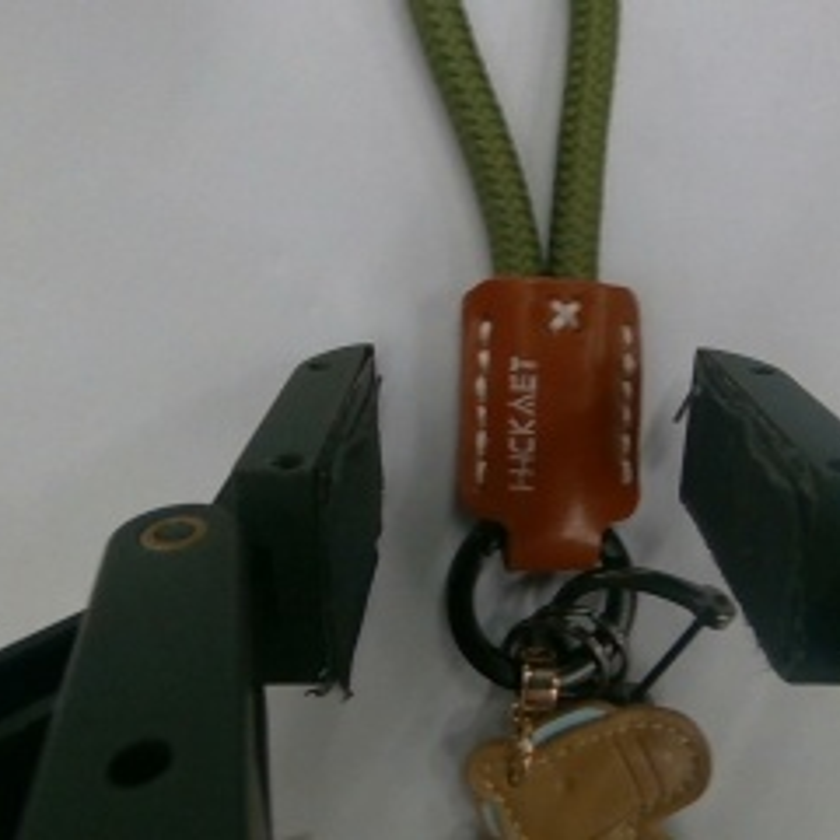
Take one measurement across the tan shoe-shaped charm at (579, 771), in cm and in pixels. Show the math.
Physical span ≈ 3.6 cm
Opposite edges: (467, 771), (708, 771)
Span in the image = 708 - 467 = 241 px
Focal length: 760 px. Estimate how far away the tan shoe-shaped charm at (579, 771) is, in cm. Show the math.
Depth = focal length * physical span / span in the image = 760 * 3.6 / 241 = 11.4 cm
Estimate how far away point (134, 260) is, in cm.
10.4
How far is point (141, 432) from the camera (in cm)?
10.6
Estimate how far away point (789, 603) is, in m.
0.08
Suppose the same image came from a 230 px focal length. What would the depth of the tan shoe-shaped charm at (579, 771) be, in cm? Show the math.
Depth = focal length * physical span / span in the image = 230 * 3.6 / 241 = 3.4 cm
